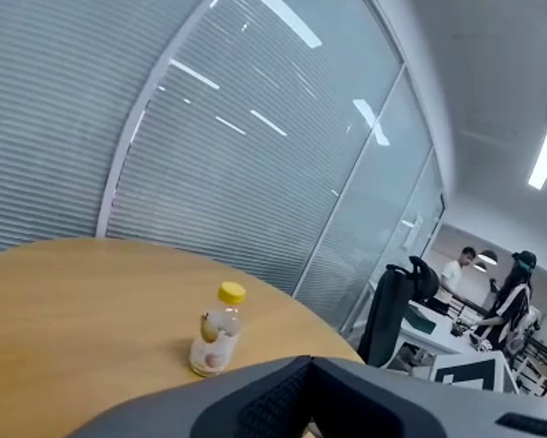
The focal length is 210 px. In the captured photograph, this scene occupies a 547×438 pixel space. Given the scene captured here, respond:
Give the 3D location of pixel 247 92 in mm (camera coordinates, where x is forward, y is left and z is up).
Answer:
(820, 118, 514)

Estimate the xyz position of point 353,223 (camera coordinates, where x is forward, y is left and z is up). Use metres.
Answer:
(1.513, -0.605, -0.026)

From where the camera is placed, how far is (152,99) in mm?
657

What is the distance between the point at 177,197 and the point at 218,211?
0.185 meters

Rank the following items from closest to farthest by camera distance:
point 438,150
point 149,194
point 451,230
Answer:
point 149,194 < point 438,150 < point 451,230

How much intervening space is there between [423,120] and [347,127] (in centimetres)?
115.5

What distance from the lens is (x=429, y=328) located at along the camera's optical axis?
0.930m

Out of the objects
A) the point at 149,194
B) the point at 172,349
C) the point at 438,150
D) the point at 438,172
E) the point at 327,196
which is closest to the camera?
the point at 172,349

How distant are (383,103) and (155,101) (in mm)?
1352

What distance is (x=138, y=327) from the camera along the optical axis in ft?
1.198

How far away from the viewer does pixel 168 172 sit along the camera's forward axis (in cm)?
76.9

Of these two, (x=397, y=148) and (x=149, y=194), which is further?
(x=397, y=148)

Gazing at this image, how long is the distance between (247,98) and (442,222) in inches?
155.76

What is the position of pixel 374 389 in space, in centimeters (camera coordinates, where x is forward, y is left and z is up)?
(5.3, -3.4, -6.0)

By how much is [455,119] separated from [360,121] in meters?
2.089

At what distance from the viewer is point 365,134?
1270 millimetres

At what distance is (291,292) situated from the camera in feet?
4.512

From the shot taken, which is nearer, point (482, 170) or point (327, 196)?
point (327, 196)

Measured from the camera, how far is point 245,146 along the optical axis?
0.900 meters

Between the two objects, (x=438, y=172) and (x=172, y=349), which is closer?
(x=172, y=349)

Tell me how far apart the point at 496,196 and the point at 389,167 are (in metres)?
3.097

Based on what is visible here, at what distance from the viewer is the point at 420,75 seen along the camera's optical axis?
1360 mm

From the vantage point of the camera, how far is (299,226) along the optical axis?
1.222m
